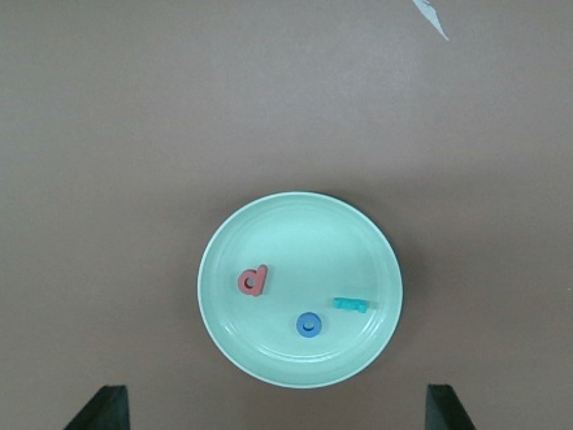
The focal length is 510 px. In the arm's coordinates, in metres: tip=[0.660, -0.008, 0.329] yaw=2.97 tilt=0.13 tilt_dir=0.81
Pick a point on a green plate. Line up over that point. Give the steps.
Green plate: at (325, 252)
Where the gripper would land: (323, 206)
Gap right in the picture ≈ 0.000 m
Gap up in the picture ≈ -0.049 m
Picture right, in the arm's axes = (cos(yaw), sin(yaw)) = (cos(2.97), sin(2.97)) = (-0.985, 0.171)
Picture up, in the arm's axes = (-sin(yaw), cos(yaw)) = (-0.171, -0.985)
Move = gap right × picture right + gap up × picture up = 0.000 × (-0.985, 0.171) + (-0.049) × (-0.171, -0.985) = (0.008, 0.048) m
Goal = tip + move = (0.660, -0.008) + (0.008, 0.048) = (0.668, 0.040) m
Length of the move = √(0.008² + 0.048²) = 0.049 m
Lined up to begin with (within 0.02 m)? 0.049 ≥ 0.02, so no
